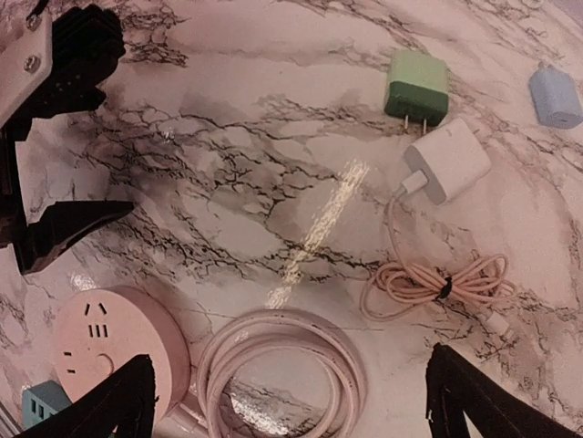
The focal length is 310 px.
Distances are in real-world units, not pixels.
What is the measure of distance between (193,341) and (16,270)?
0.19m

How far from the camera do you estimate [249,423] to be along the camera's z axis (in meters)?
0.18

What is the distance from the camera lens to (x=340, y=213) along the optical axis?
196 mm

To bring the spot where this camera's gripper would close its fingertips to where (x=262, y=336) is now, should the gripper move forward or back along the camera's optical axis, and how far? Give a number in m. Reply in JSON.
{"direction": "forward", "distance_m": 0.093}

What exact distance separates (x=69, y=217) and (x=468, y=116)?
268 mm

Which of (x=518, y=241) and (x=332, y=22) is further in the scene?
(x=332, y=22)

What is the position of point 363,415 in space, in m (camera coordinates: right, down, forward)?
(0.051, 0.129, 0.173)

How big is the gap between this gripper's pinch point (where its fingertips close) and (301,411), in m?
0.11

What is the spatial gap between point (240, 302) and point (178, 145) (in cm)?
11.7

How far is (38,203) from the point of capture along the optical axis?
8.67 inches

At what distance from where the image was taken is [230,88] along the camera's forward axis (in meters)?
0.22

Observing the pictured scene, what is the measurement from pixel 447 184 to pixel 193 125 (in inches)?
6.90

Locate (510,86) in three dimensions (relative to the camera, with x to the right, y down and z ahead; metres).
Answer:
(0.190, -0.109, 0.200)

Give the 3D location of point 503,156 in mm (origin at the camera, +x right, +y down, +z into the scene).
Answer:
(163, -45, 192)

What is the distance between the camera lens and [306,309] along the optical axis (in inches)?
7.40

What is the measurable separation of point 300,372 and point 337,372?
0.02 metres

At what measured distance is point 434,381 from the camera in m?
0.08

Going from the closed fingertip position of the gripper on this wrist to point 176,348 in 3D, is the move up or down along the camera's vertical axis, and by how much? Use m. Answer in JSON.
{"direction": "down", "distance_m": 0.029}

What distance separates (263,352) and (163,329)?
0.06m

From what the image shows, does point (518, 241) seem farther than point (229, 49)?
No

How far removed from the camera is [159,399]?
81mm

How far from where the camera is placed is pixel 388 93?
7.34 inches

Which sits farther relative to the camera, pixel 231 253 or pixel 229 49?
pixel 229 49

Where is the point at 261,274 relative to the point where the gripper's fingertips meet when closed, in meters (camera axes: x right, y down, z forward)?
(-0.015, -0.016, 0.100)

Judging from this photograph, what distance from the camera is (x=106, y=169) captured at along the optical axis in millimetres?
217
